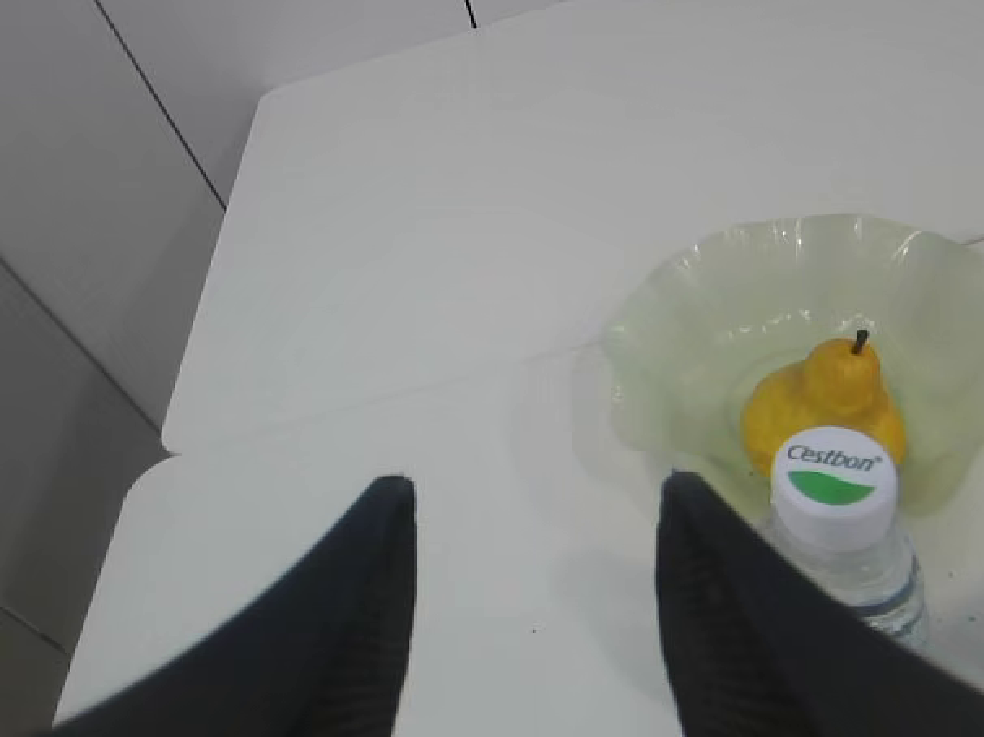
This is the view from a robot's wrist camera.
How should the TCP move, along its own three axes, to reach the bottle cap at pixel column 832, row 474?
8.1 centimeters right, 4.3 centimeters down and 8.6 centimeters forward
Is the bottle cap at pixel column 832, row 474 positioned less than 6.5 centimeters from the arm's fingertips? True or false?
false
